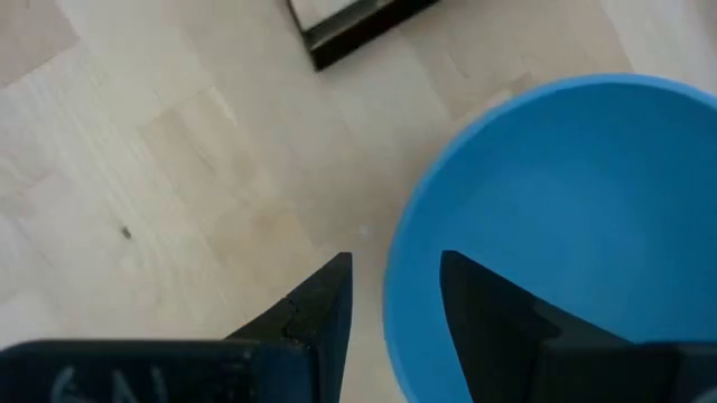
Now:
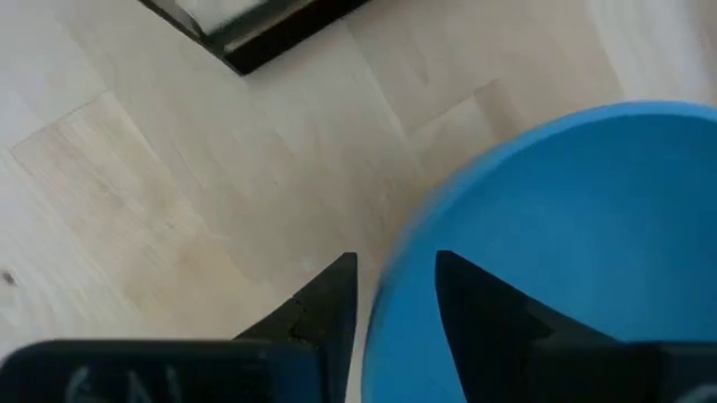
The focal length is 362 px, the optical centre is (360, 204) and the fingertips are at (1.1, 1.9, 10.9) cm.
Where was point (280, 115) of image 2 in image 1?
[345, 105]
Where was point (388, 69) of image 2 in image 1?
[435, 66]
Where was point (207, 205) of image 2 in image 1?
[283, 178]
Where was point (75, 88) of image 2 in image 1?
[189, 82]
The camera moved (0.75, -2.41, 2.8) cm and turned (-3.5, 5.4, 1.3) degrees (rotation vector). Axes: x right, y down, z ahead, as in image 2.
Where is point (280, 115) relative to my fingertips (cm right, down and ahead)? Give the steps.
Match in image 1: (345, 105)
Lens distortion: small
Without the rotation = (345, 105) rotated by (3.5, -5.4, -1.3) degrees = (307, 81)
Disparity in y = 81 - 115 = -34 px
Pixels from centre = 81 - 204 = -123 px
Depth = (focal length * move down - pixels from centre * move ahead) / disparity = (362 * (-2.41) - (-123) * 2.8) / (-34) = (-872.42 - (-344.4)) / (-34) = -528.02 / (-34) = 15.5 cm
Right of the camera = (x - centre x) * depth / focal length = (280 - 360) * 15.5 / 362 = -3.4 cm
Down from the camera = (y - centre y) * depth / focal length = (115 - 204) * 15.5 / 362 = -3.8 cm
From the fingertips = (right, down, depth) - fingertips = (-3.4, -3.8, 15.5) - (1.1, 1.9, 10.9) = (-4.5, -5.7, 4.6) cm
Would closing now pinch that exact spot? no
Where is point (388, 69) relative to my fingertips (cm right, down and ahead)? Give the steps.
Match in image 1: (435, 66)
Lens distortion: small
Without the rotation = (435, 66) rotated by (3.5, -5.4, -1.3) degrees = (398, 41)
Disparity in y = 41 - 69 = -28 px
Pixels from centre = 41 - 204 = -163 px
Depth = (focal length * move down - pixels from centre * move ahead) / disparity = (362 * (-2.41) - (-163) * 2.8) / (-28) = (-872.42 - (-456.4)) / (-28) = -416.02 / (-28) = 14.9 cm
Right of the camera = (x - centre x) * depth / focal length = (388 - 360) * 14.9 / 362 = 1.2 cm
Down from the camera = (y - centre y) * depth / focal length = (69 - 204) * 14.9 / 362 = -5.6 cm
From the fingertips = (right, down, depth) - fingertips = (1.2, -5.6, 14.9) - (1.1, 1.9, 10.9) = (0.1, -7.5, 4.0) cm
Would closing now pinch that exact spot? no
